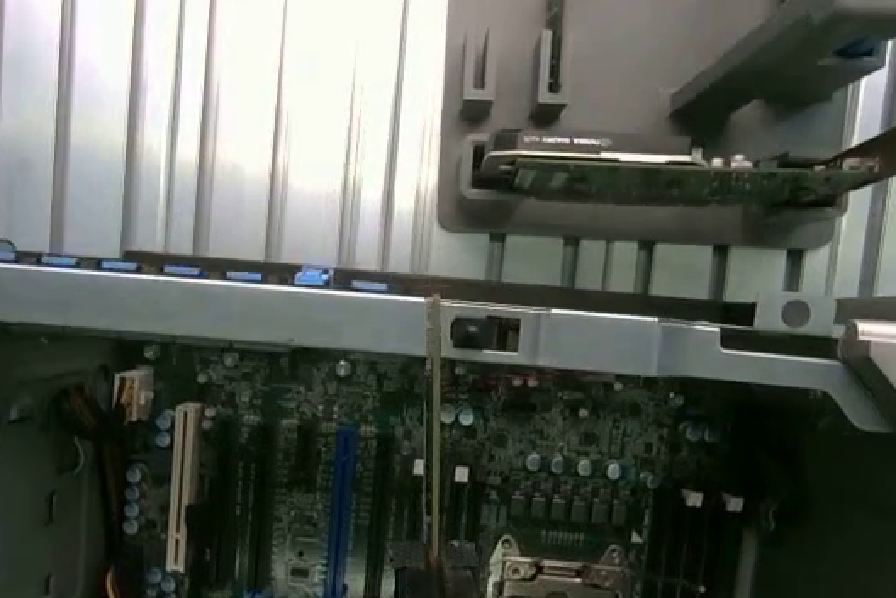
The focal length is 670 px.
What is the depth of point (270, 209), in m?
0.355
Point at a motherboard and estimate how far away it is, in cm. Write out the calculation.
Position in the image: (274, 493)
Endpoints: (124, 502), (733, 502)
Apparent size = 733 - 124 = 609 px
Actual size: about 31.0 cm
Depth = focal length * actual size / apparent size = 670 * 31.0 / 609 = 34.1 cm
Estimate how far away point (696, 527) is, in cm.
34.3
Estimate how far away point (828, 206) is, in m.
0.307
